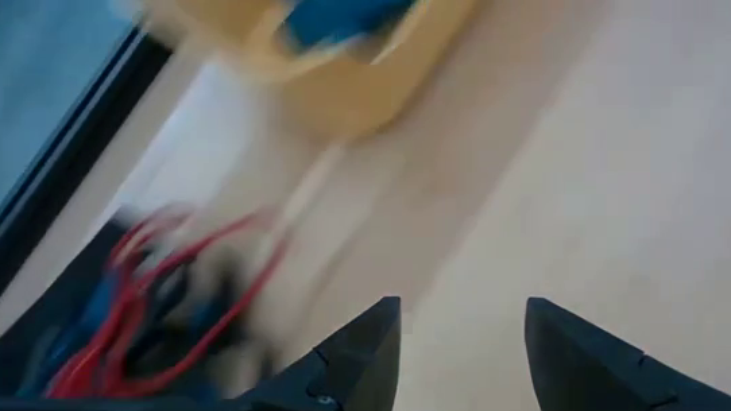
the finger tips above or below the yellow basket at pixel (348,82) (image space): below
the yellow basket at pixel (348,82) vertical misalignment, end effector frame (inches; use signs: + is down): -2.3
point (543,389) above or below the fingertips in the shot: below
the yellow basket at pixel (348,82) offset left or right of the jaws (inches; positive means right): -1.5
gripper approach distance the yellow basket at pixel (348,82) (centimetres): 8.9
